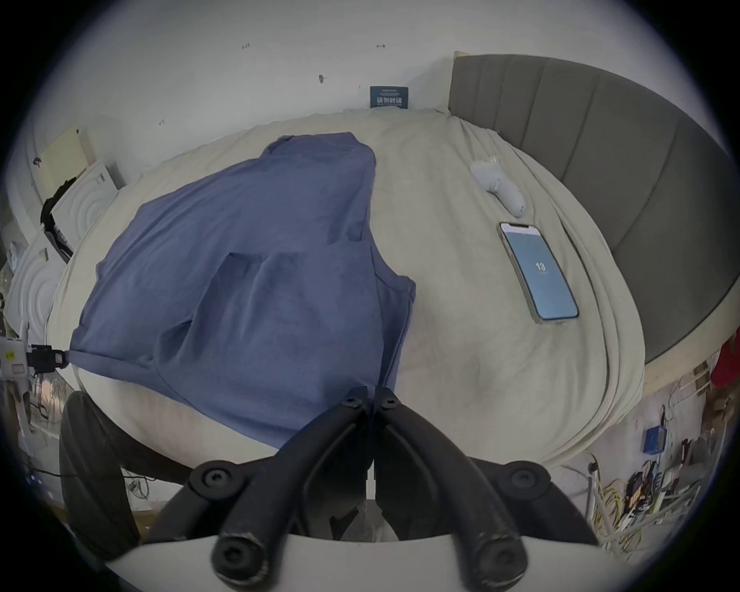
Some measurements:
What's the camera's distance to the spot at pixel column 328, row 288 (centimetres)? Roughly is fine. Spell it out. nineteen centimetres
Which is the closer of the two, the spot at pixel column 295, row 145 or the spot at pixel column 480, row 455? the spot at pixel column 480, row 455
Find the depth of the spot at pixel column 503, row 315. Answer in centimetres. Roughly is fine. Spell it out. eighteen centimetres
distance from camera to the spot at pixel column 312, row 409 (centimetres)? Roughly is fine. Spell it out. fourteen centimetres
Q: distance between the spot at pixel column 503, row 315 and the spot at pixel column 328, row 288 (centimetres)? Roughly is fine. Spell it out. seventeen centimetres
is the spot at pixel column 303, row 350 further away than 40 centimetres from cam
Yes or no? no
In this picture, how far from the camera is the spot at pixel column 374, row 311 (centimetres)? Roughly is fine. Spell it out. eighteen centimetres
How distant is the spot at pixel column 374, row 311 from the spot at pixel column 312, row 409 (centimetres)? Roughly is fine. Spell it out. nine centimetres
